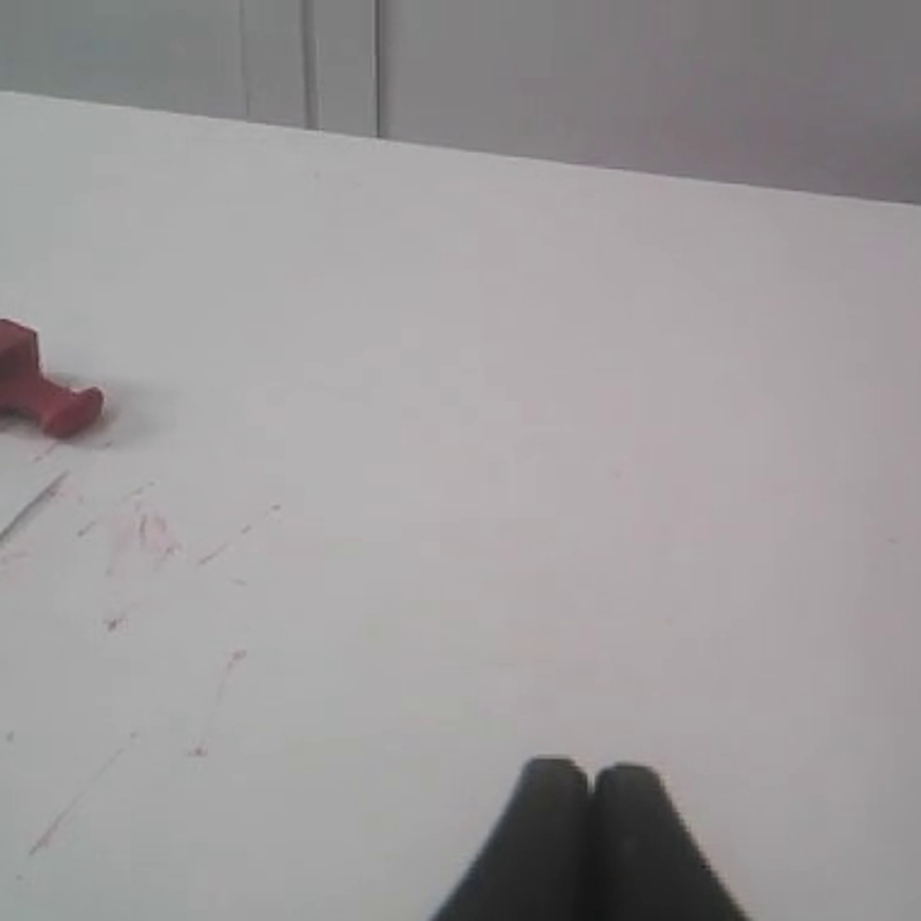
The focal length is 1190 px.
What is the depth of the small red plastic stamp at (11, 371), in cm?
42.9
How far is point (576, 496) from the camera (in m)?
0.41
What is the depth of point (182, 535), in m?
0.38
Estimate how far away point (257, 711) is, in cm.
32.4
